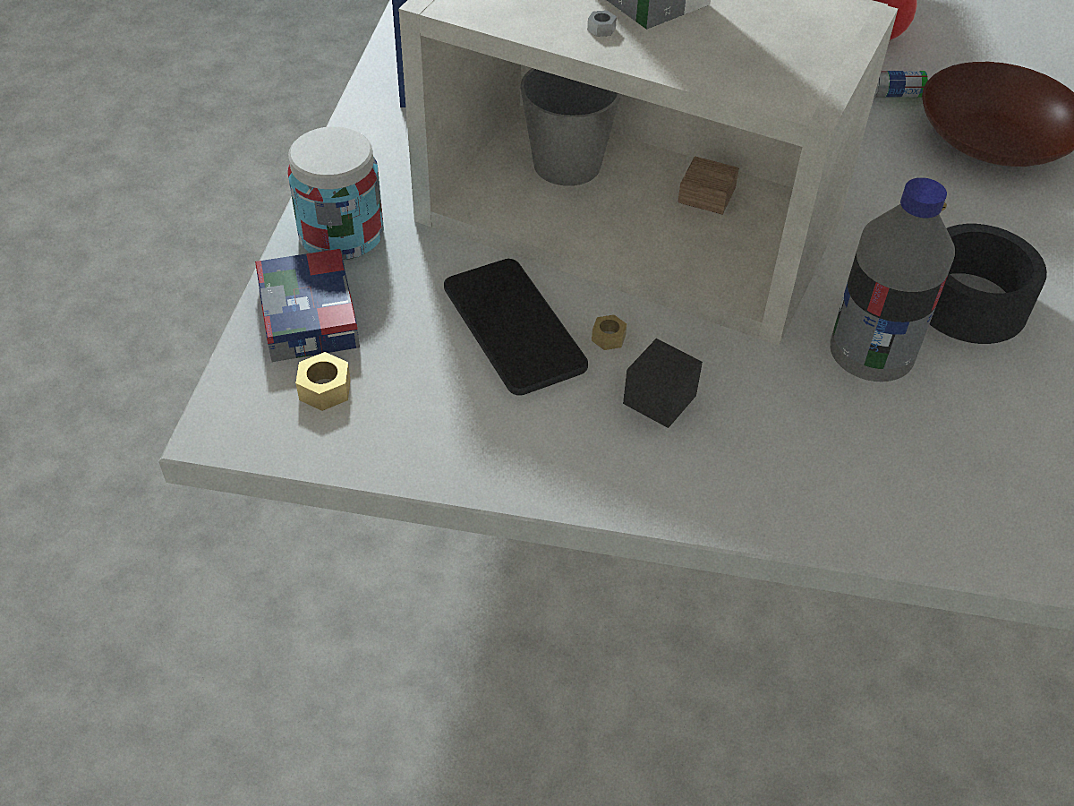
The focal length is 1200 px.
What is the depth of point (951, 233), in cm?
101.9
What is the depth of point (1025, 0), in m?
1.362
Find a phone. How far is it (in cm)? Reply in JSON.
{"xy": [515, 327], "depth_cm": 99.0}
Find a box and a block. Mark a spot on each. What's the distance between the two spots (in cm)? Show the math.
Box: at (306, 305), depth ~ 97.2 cm
Block: at (708, 184), depth ~ 106.3 cm
Offset in the image plane ~ 35.8 cm
Depth offset = 106.3 - 97.2 = 9.1 cm
Total distance = sqrt(offset in the image plane**2 + depth offset**2) = sqrt(35.8**2 + 9.1**2) = 36.9 cm
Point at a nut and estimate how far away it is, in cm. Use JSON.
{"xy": [601, 23], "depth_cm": 90.1}
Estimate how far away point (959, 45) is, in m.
1.298
